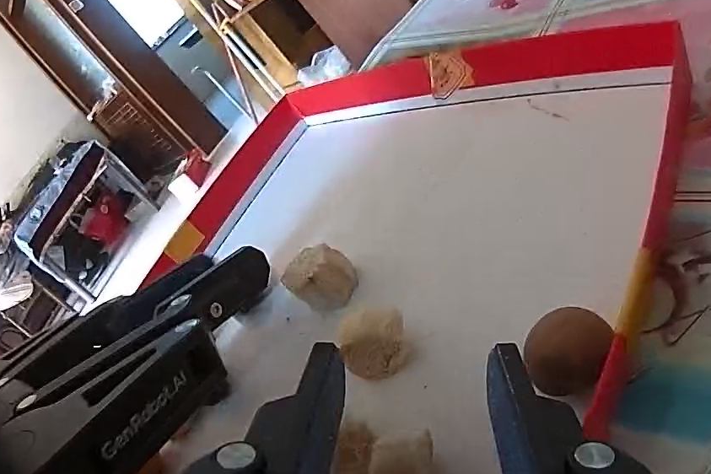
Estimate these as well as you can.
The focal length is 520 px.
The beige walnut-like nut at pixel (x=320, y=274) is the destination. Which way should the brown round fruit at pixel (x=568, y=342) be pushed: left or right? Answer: left
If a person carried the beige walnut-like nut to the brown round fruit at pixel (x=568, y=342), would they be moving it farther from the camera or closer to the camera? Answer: closer
